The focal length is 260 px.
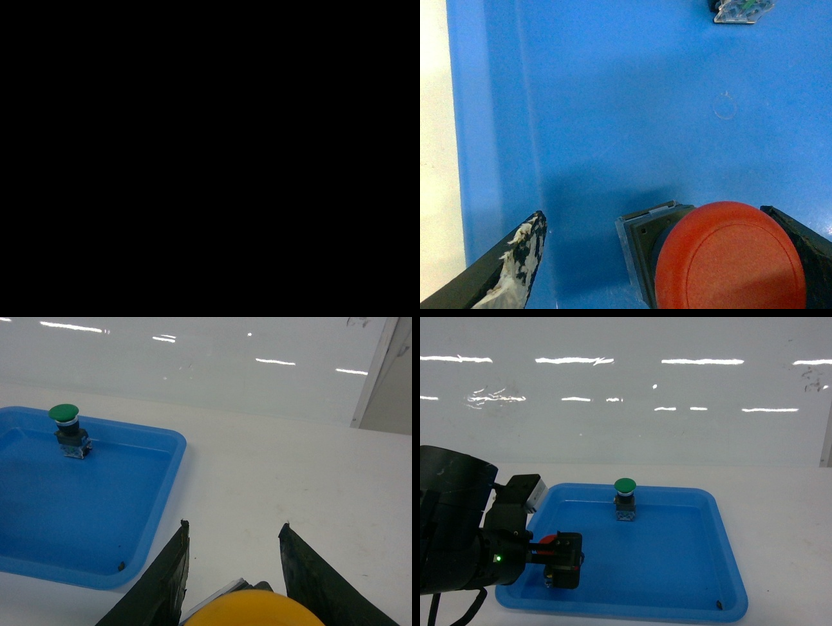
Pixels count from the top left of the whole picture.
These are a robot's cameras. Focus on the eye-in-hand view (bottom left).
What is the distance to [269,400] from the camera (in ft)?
1.80

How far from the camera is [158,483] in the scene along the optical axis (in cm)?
37.5

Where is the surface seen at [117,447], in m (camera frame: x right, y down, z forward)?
(-0.151, -0.052, 0.421)

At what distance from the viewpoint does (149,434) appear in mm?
416

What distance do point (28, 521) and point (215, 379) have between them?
1.351 feet

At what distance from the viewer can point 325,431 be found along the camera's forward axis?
523 mm

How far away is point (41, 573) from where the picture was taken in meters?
0.24

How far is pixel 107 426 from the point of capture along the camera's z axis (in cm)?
41.6

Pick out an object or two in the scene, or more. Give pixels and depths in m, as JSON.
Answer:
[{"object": "yellow button", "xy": [254, 610], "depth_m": 0.060}]

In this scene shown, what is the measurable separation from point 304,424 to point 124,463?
0.36m

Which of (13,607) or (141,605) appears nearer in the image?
(141,605)

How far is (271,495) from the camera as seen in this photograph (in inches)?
15.09

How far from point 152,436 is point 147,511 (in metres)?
0.14

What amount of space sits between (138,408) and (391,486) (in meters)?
0.47

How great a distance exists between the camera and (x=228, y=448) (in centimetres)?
45.1

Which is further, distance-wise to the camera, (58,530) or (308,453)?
(308,453)

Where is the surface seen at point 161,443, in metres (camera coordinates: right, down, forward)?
(-0.079, -0.058, 0.419)

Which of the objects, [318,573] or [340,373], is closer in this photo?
[318,573]
